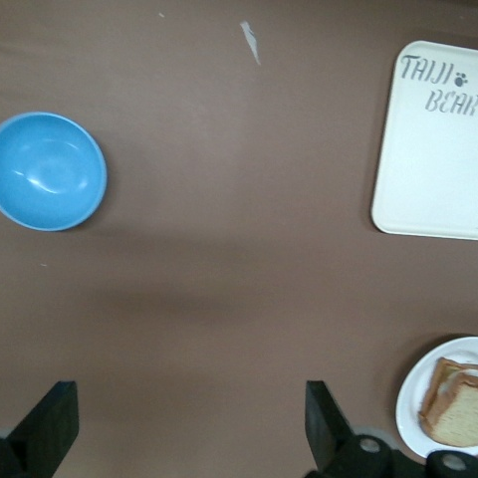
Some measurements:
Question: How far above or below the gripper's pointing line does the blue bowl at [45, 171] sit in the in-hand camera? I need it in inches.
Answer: Up 4.8 inches.

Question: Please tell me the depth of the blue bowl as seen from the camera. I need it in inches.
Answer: Approx. 18.6 inches.

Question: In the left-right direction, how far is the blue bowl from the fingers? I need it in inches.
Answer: Left 8.0 inches.

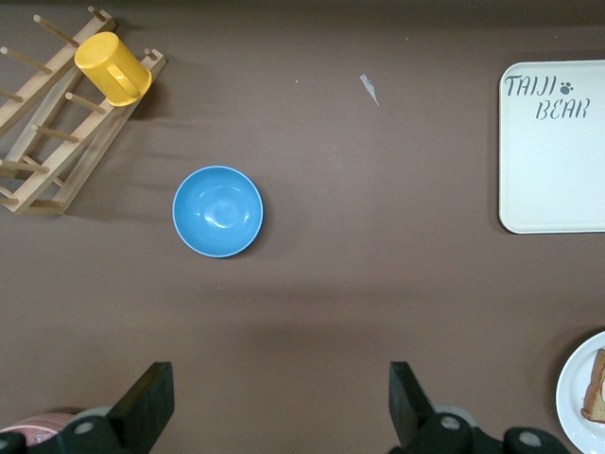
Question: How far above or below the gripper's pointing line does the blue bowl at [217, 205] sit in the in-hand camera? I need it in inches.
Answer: Up 2.6 inches.

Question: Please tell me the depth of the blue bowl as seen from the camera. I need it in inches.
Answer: Approx. 22.5 inches.

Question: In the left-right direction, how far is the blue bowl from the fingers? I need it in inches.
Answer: Left 5.0 inches.

